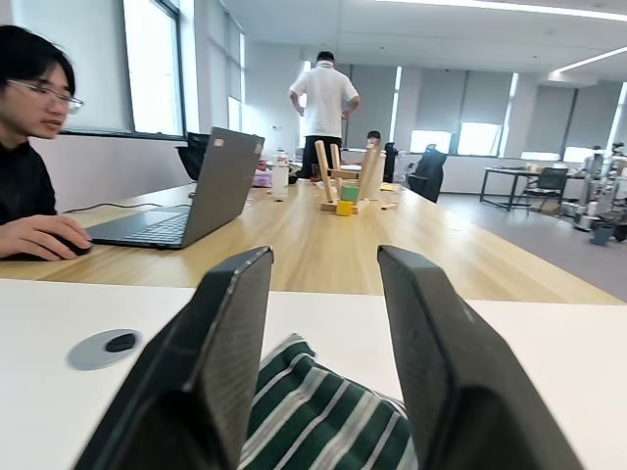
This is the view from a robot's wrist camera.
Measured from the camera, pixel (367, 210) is 115.3 centimetres away.
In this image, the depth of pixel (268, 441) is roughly 18.6 centimetres.
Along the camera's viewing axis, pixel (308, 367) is 22.9 centimetres out.
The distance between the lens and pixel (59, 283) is 39.1 centimetres.
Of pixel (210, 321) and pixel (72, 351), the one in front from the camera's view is pixel (210, 321).
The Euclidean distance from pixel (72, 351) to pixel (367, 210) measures 100.9 centimetres.
